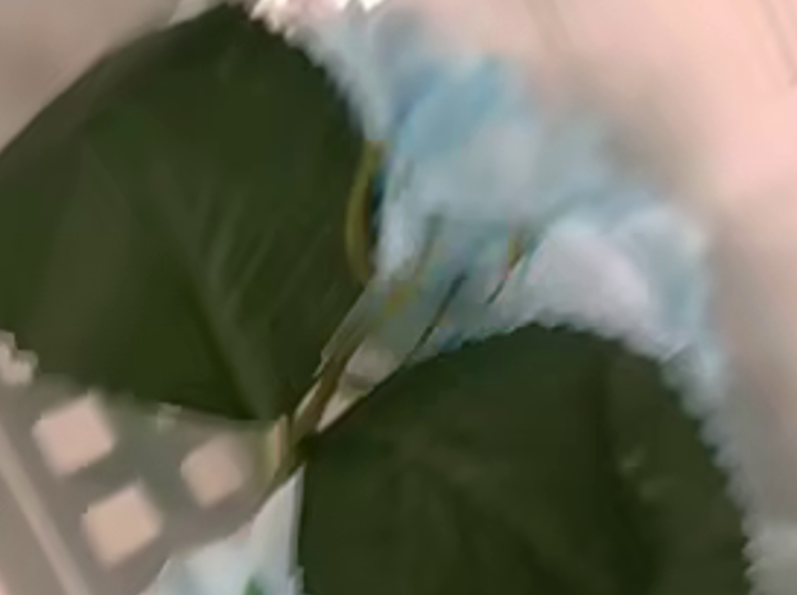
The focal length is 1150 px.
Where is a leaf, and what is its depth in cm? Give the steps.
Position in the image: (199, 217)
Edge pixels: (61, 374), (327, 80)
Span in the image = √((327 − 61)² + (374 − 80)²) = 396 px
True span ≈ 8.2 cm
Distance from the camera = focal length × true span / span in the image = 1150 × 8.2 / 396 = 23.8 cm
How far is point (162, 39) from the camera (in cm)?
25.5
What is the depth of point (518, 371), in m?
0.229
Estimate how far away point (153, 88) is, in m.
0.240
